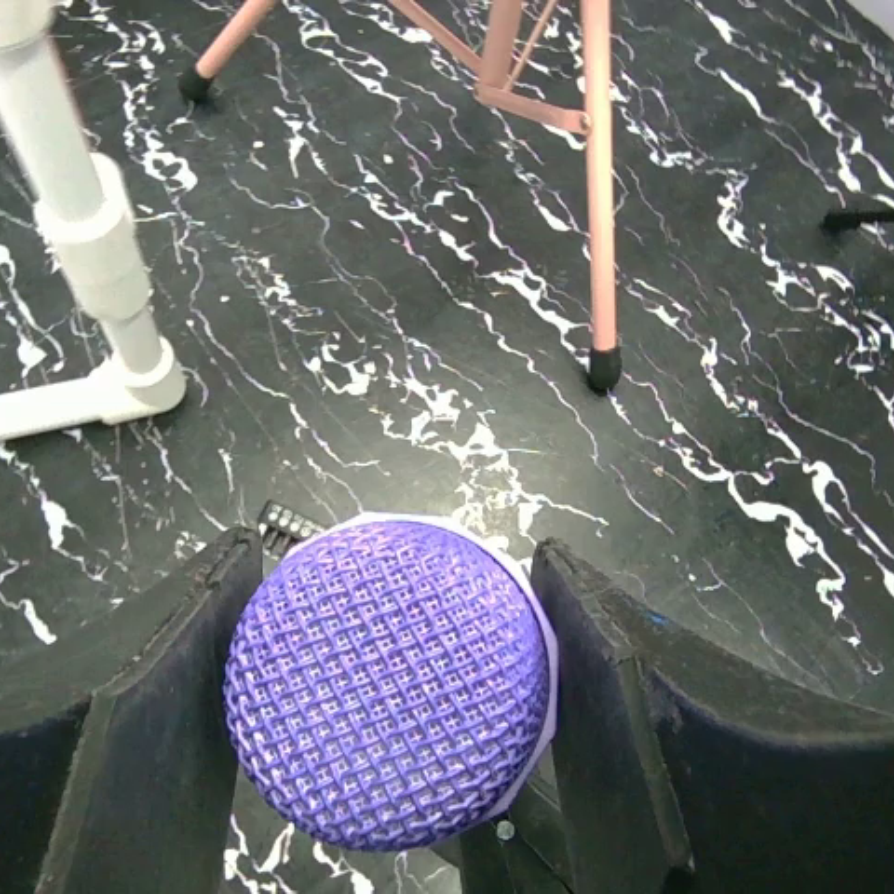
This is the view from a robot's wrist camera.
The physical width of the purple prop comes out to 4cm.
The purple prop has a depth from the camera of 10cm.
